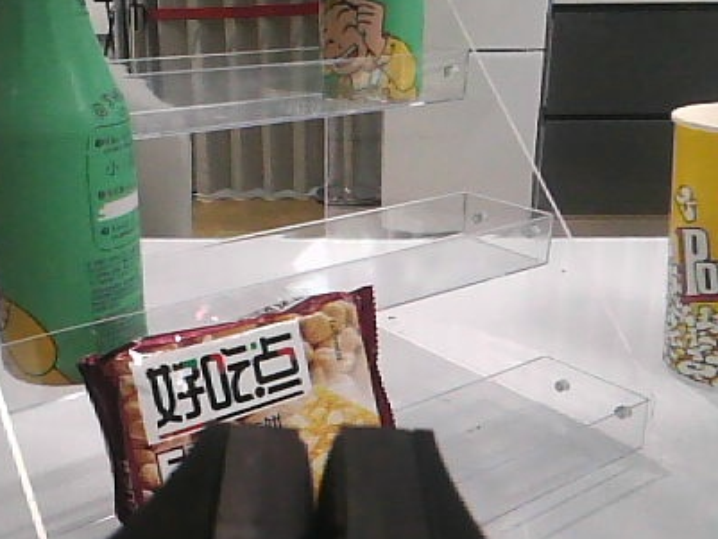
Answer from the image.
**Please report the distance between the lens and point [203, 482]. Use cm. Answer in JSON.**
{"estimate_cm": 9.7}

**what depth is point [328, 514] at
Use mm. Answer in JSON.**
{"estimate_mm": 94}

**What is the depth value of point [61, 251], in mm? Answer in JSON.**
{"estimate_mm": 358}

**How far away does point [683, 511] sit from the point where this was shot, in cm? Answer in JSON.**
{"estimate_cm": 47.0}

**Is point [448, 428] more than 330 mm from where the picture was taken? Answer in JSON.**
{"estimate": true}

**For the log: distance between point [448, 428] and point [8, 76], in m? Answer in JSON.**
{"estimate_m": 0.335}

